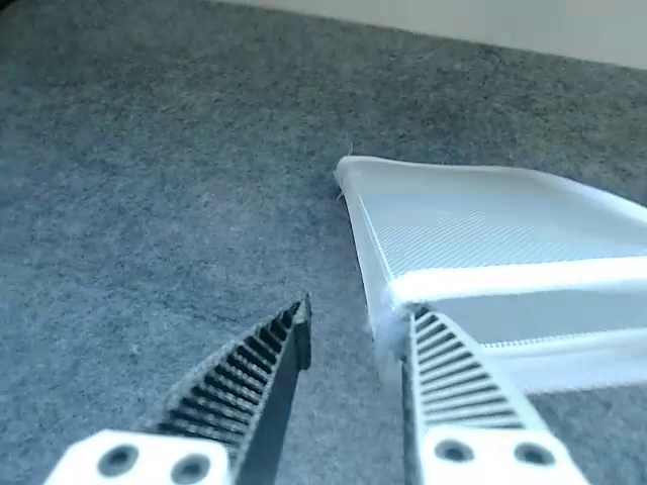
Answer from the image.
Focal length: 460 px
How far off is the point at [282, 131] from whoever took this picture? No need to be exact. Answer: 14 inches
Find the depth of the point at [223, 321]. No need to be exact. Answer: 11 inches
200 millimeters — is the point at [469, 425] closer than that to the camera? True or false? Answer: true
